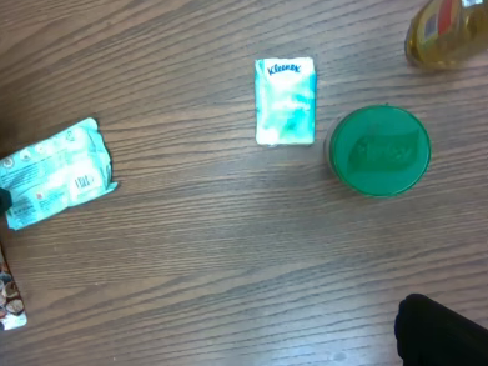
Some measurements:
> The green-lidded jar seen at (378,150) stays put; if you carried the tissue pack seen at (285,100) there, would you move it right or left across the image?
Right
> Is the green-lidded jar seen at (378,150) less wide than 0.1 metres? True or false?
True
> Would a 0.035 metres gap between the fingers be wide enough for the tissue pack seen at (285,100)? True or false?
False
